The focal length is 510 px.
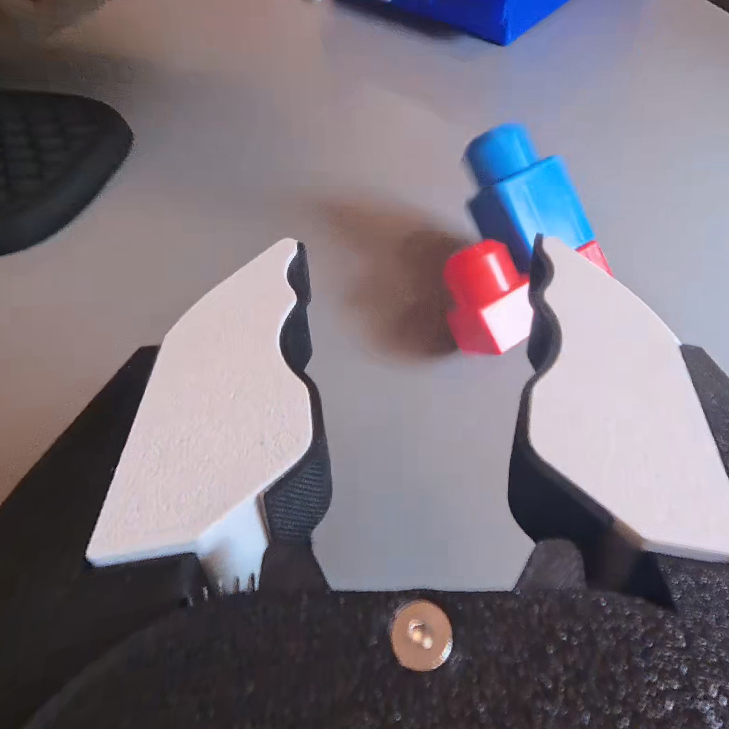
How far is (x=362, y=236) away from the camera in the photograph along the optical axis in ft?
0.85

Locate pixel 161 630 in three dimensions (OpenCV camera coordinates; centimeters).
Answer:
(-1.9, 2.4, 5.8)

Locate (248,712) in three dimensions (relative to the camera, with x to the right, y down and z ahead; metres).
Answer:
(-0.009, 0.029, 0.052)

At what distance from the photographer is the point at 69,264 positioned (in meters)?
0.27

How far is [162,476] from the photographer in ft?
0.25

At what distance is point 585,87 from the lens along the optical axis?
11.80 inches

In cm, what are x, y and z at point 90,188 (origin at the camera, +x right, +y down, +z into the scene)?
(-15.0, -10.1, 29.1)

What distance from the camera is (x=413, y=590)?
0.18 metres

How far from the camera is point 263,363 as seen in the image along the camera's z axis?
0.09 metres

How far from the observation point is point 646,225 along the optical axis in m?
0.24

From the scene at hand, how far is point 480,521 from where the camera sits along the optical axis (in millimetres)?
189

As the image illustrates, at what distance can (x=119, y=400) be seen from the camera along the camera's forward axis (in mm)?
87
